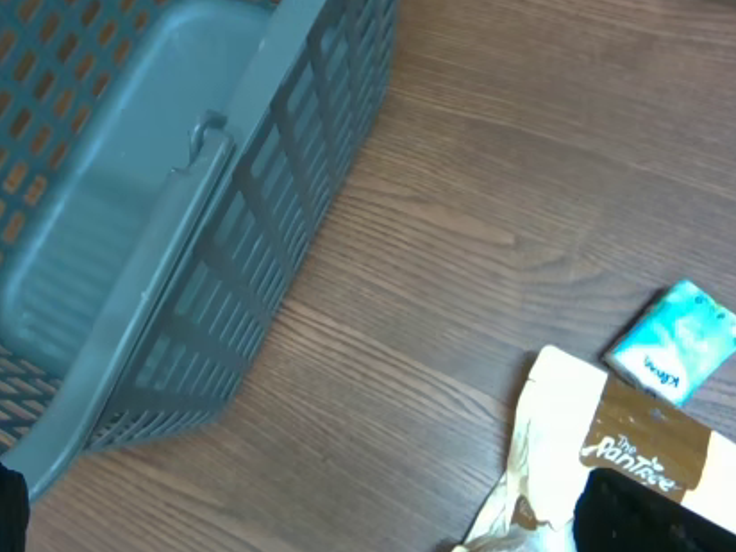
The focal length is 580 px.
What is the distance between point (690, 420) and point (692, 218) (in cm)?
15.5

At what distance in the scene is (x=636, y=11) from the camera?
520mm

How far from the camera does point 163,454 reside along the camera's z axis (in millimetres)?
433

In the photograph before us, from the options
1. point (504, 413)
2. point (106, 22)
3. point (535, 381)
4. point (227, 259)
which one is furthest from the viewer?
point (106, 22)

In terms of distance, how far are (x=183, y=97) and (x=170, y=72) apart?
1.19 inches

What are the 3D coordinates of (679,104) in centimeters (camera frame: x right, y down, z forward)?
(24.2, -13.5, 49.0)

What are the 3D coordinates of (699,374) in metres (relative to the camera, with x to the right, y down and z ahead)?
(0.211, 0.064, 0.400)

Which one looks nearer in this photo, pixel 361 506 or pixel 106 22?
pixel 361 506

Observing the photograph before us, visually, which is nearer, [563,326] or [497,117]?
[563,326]

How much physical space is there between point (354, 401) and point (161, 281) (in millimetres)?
277

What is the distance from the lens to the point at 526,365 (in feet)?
1.433

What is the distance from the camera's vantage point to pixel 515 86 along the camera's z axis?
19.92 inches

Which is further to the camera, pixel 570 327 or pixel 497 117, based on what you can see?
pixel 497 117

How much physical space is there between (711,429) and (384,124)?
330mm

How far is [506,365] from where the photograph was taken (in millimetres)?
437

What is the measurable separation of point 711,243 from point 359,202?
0.260 meters

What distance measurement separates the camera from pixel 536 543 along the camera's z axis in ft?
1.236

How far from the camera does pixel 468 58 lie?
51.7cm

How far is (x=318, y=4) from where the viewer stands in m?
0.212

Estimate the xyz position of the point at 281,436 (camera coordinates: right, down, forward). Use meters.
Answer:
(-0.066, 0.121, 0.431)

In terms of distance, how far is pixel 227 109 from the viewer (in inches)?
7.83

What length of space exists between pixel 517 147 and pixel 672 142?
0.377 ft

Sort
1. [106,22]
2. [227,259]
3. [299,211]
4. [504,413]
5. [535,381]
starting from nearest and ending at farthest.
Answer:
[227,259]
[299,211]
[535,381]
[504,413]
[106,22]
